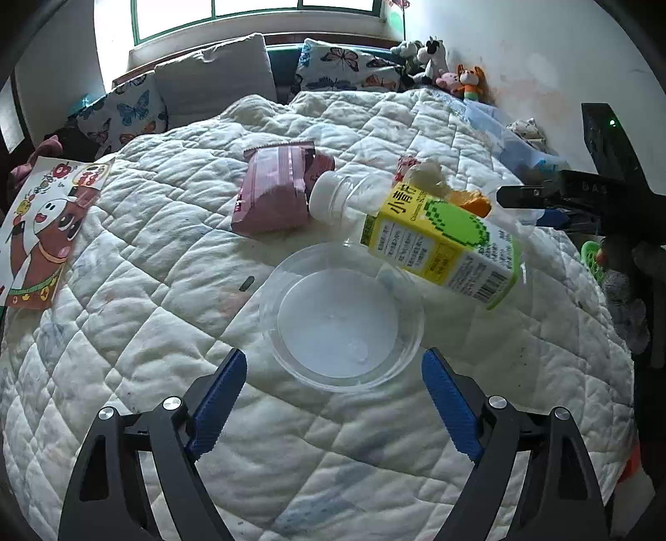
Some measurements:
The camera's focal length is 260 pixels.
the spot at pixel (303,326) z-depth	155 millimetres
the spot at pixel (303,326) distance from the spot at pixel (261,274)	48 millimetres
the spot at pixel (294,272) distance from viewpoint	176 millimetres
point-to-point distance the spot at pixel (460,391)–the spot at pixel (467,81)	1510 millimetres
